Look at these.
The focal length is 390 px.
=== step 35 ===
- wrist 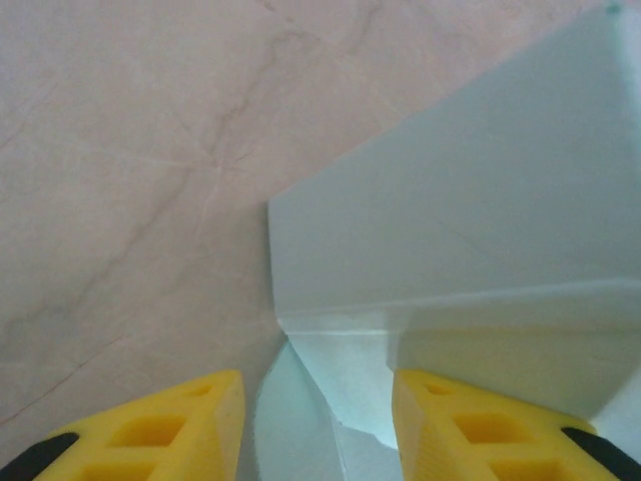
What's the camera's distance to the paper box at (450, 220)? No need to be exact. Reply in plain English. In this image, the depth of the paper box at (450, 220) is roughly 72 mm.
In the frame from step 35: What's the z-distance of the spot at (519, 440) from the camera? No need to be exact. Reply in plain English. The spot at (519, 440) is at a depth of 65 mm.
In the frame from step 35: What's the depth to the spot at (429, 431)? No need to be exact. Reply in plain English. Seen from the camera, the spot at (429, 431) lies at a depth of 67 mm.
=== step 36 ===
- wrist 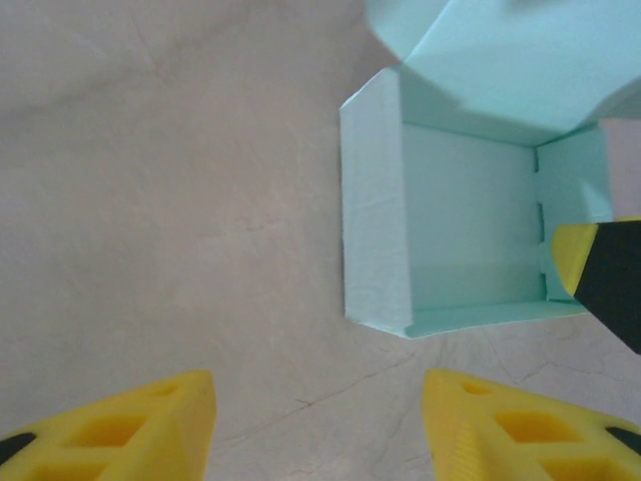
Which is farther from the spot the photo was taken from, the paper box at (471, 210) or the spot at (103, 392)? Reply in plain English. Comparing the spot at (103, 392) and the paper box at (471, 210), the more distant object is the paper box at (471, 210).
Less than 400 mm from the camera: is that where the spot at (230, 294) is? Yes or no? yes
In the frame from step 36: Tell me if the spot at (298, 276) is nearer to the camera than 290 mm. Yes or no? yes
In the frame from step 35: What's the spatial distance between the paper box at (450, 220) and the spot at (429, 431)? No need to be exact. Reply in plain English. Between the paper box at (450, 220) and the spot at (429, 431), the distance is 37 mm.
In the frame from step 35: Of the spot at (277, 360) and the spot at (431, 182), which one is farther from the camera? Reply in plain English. For the spot at (431, 182) versus the spot at (277, 360), the deeper object is the spot at (277, 360).
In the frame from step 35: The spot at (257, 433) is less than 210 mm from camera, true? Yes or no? yes
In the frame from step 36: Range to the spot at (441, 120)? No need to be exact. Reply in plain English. The spot at (441, 120) sits 207 mm from the camera.
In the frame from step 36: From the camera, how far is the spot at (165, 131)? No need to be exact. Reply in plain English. The camera sees the spot at (165, 131) at a depth of 154 mm.
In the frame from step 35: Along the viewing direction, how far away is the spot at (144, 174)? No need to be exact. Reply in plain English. Along the camera's viewing axis, the spot at (144, 174) is 115 mm out.
